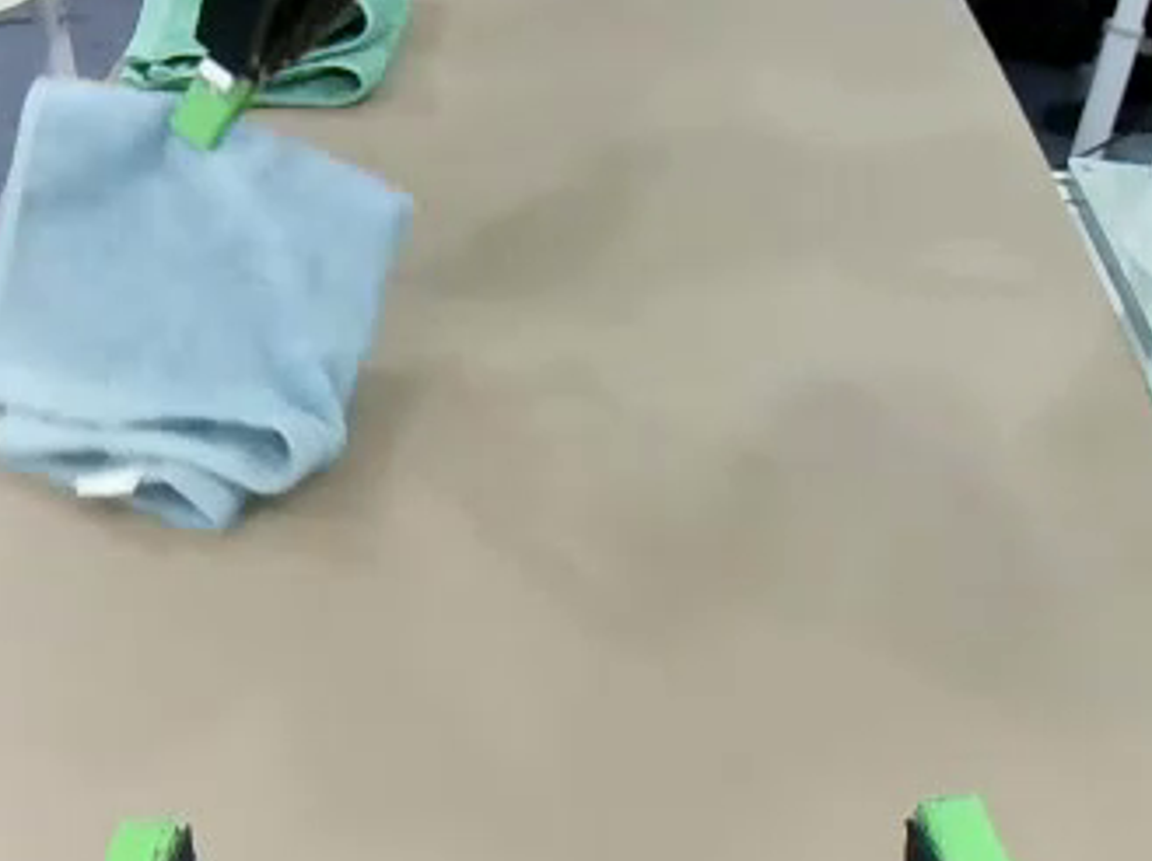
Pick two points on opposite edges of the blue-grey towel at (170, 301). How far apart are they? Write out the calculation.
True size ≈ 16.8 cm
Edges: (97, 499), (234, 131)
Apparent size = √((234 - 97)² + (499 - 131)²) = 393 px
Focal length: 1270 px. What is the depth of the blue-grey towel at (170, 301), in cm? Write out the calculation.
Distance = focal length · true size / apparent size = 1270 · 16.8 / 393 = 54.3 cm
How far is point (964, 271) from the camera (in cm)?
64.2
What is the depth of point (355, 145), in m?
0.709
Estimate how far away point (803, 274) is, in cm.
63.3
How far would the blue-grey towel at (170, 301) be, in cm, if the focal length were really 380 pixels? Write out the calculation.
Distance = focal length · true size / apparent size = 380 · 16.8 / 393 = 16.2 cm
